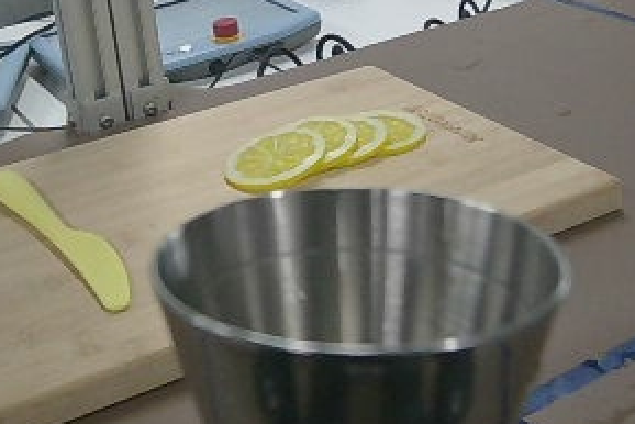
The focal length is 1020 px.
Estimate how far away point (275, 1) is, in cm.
124.0
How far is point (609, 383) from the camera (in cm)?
39.9
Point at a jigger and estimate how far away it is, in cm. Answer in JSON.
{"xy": [357, 330], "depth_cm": 14.5}
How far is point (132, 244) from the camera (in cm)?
50.8
